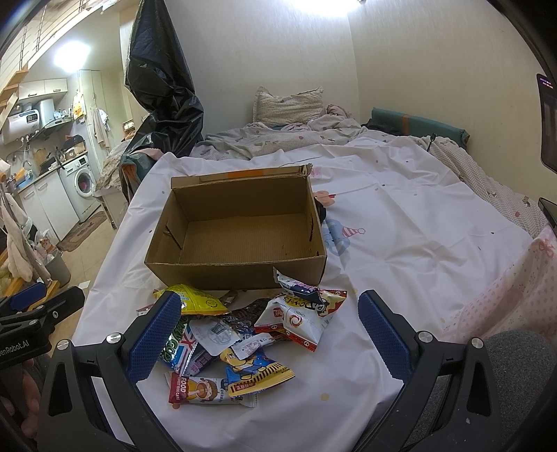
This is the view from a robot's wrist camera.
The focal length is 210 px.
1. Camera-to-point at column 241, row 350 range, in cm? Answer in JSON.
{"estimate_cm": 22.7}
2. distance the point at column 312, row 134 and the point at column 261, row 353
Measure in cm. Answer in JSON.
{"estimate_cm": 106.2}
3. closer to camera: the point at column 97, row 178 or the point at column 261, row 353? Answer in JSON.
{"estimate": "point at column 261, row 353"}
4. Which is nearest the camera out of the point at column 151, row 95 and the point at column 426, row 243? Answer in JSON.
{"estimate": "point at column 426, row 243"}
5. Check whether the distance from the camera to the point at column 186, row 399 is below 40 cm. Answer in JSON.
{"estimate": true}
